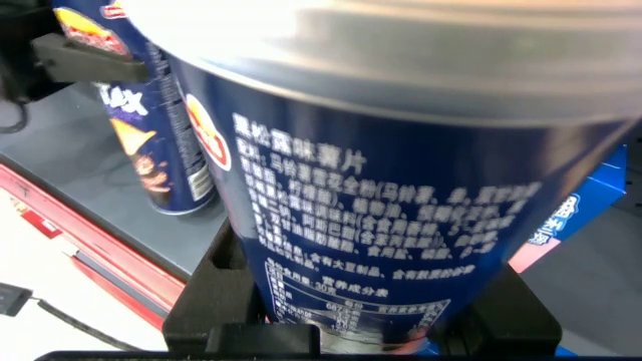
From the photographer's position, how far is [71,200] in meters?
0.355

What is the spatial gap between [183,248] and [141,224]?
0.184 ft

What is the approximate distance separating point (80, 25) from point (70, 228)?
266mm

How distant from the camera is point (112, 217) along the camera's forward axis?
1.112 feet

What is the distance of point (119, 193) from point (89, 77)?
0.620 ft

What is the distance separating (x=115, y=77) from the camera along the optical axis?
0.198 metres

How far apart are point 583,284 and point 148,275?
1.316 feet

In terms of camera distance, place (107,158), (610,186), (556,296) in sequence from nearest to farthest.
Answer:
(610,186)
(556,296)
(107,158)

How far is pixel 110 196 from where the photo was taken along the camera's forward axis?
0.355 metres

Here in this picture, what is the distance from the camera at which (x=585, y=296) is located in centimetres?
27.6

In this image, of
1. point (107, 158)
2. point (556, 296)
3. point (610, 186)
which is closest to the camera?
point (610, 186)

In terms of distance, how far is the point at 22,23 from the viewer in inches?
7.78

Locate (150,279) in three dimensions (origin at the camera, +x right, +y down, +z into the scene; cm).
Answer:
(-17.0, 10.0, 33.0)

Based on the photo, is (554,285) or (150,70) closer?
(150,70)

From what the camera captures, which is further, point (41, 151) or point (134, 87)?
point (41, 151)

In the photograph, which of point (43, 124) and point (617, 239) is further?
point (43, 124)

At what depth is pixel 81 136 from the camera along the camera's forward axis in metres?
0.409

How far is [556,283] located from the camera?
0.286m

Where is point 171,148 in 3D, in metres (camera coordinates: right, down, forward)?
(-0.112, -0.023, 0.247)

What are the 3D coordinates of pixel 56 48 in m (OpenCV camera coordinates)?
(-0.156, -0.078, 0.194)

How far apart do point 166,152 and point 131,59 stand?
0.074m

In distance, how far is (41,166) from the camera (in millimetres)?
380

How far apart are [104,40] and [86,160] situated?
0.839 feet
